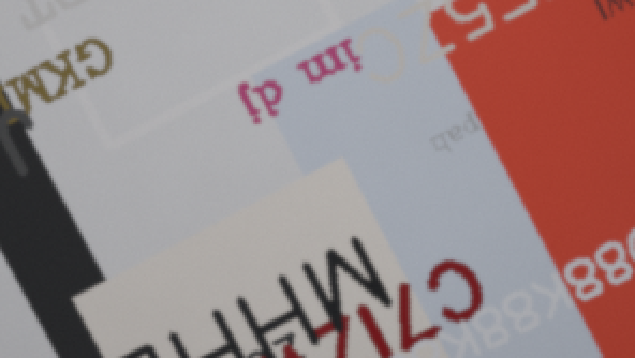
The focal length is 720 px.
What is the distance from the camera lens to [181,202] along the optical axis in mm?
130

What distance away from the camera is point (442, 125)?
0.402 ft

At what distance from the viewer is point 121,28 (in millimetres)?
132

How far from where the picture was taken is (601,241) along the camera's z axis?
0.388ft

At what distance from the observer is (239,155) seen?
0.13m

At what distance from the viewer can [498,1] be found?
121mm

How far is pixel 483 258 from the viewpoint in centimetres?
12.2

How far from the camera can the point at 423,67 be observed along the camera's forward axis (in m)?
0.12

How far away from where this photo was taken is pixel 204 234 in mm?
130
